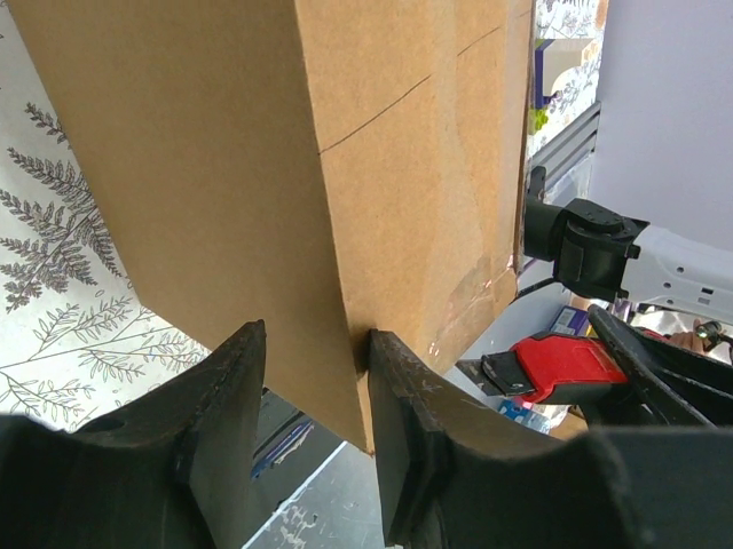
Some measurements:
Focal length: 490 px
[INFO] lens-to-point at column 71, row 386 distance: 23.8cm
[INFO] lens-to-point at column 355, row 375 distance: 14.4cm
[INFO] the point at column 71, row 386 → the point at column 490, row 78 length: 23.8cm
[INFO] 3D distance between the point at column 440, row 153 and the point at column 148, row 236: 12.5cm
[INFO] the point at column 490, row 78 depth: 15.9cm
[INFO] depth to the point at column 234, row 36: 10.7cm
[INFO] camera depth of the point at column 440, row 153: 14.9cm
[INFO] the point at column 620, row 113 z-depth: 76.4cm
